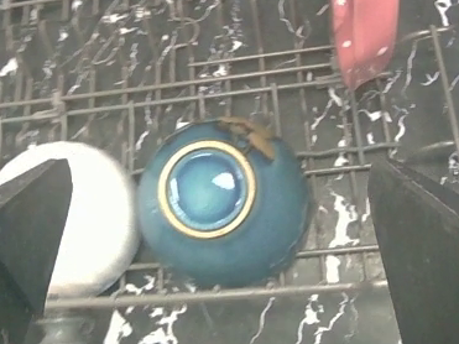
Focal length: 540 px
<question>the depth at the teal bowl (centimeters)? Round it. Spell it out.</question>
<answer>Thirty-two centimetres.</answer>
<question>Before I do anything, I need to know how wide the teal bowl is. Report lengths in centimeters. Round it. Spell it out.</question>
<answer>Eleven centimetres.</answer>
